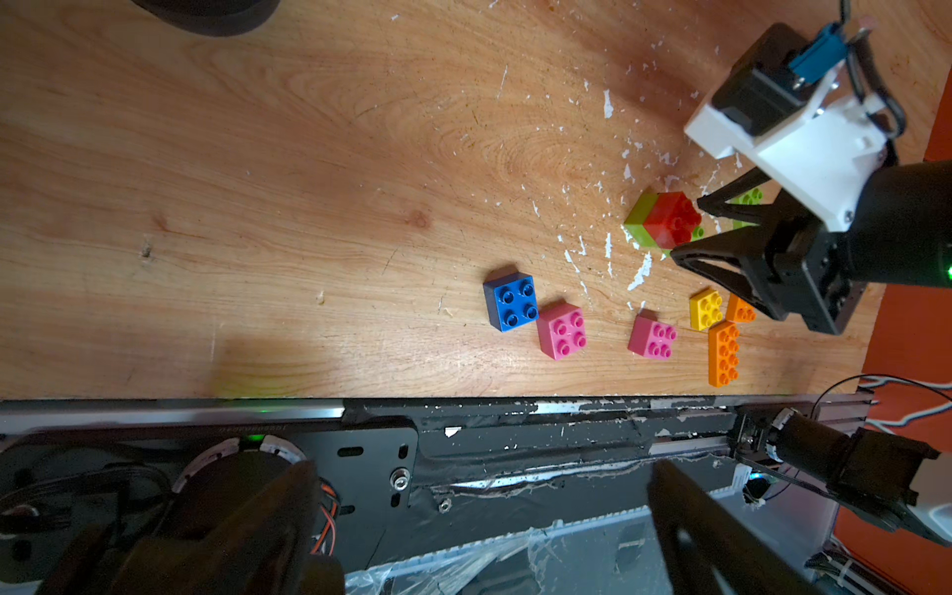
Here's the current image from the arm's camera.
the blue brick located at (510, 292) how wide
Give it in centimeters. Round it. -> 4
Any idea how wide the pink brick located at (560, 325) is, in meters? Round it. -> 0.04
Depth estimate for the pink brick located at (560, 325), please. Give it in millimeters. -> 251
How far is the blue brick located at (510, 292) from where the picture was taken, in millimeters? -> 229
